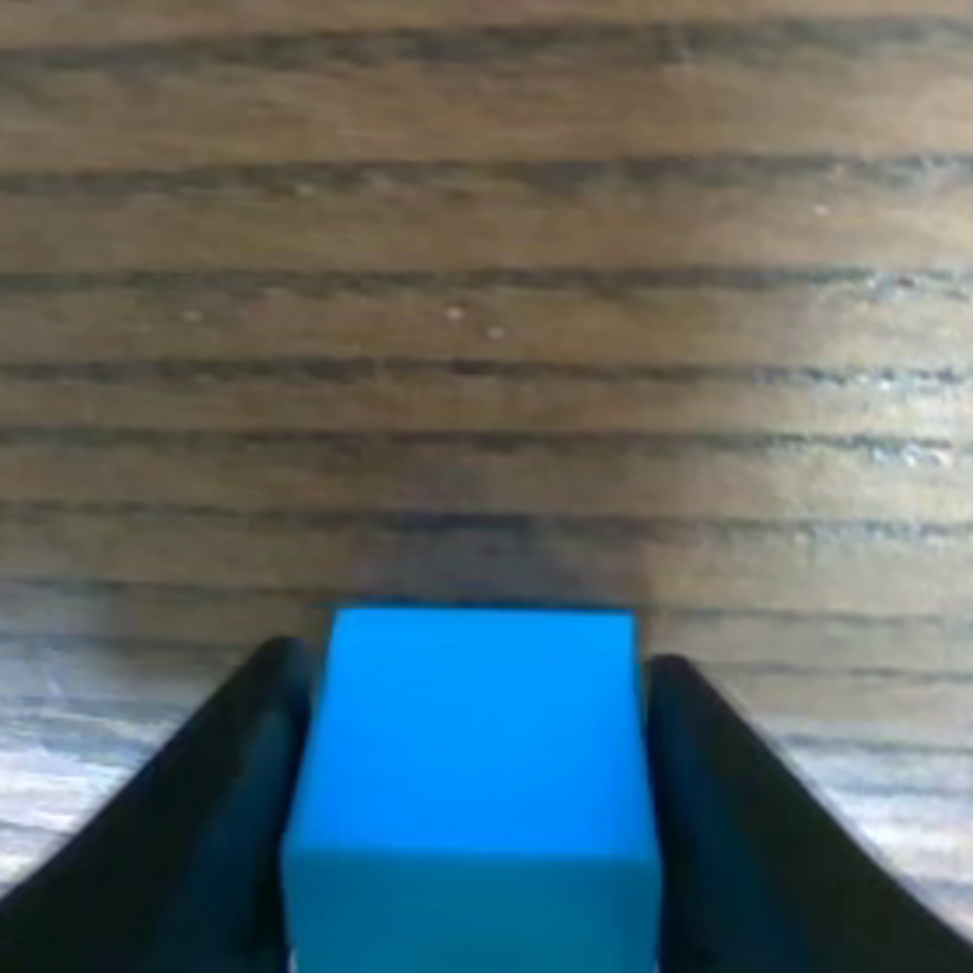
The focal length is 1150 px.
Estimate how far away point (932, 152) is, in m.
0.086
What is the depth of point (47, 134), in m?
0.088
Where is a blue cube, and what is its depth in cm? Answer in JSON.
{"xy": [467, 838], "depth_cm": 7.7}
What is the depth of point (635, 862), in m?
0.076
